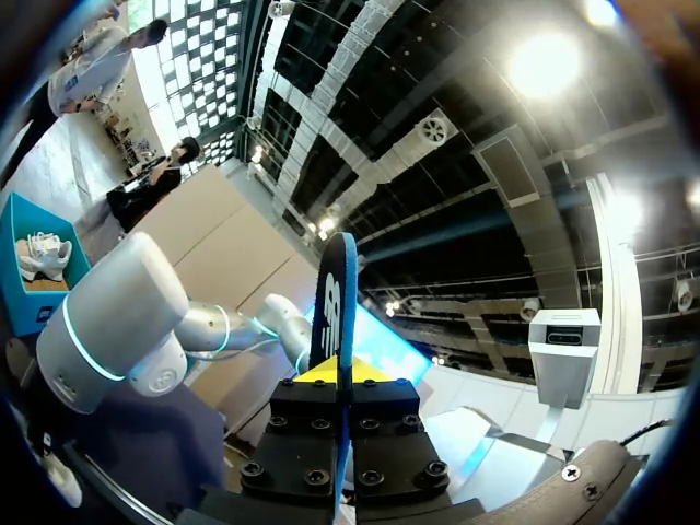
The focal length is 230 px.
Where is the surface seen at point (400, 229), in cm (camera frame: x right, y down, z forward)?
(129.5, -95.3, 552.8)

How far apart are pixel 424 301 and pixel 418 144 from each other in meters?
4.36

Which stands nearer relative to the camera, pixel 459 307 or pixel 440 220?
pixel 440 220

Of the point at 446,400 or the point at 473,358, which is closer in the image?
the point at 446,400

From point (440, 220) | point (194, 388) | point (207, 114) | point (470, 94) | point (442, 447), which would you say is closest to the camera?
point (442, 447)

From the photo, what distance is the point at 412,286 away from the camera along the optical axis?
6417 mm

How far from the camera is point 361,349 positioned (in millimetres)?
1685

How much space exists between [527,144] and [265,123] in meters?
6.87

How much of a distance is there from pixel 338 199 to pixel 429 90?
12.551 ft

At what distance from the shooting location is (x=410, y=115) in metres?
3.34

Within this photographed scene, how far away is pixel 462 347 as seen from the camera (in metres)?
6.34

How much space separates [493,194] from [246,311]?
4139 millimetres

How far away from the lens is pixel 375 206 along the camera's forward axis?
5568 mm

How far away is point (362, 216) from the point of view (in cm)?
604.7

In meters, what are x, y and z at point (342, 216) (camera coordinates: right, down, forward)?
(-0.145, -1.466, 6.425)

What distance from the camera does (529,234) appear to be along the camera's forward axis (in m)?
3.17

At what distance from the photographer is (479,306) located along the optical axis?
5087mm

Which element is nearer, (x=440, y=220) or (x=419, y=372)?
(x=419, y=372)

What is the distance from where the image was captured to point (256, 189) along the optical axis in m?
7.95

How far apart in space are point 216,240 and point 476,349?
7127 mm

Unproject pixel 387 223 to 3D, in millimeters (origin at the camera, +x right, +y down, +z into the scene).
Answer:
(994, -1110, 5674)

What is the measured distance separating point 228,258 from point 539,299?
5.59 metres

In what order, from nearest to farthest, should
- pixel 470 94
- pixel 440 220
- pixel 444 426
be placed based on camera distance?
pixel 444 426 < pixel 470 94 < pixel 440 220
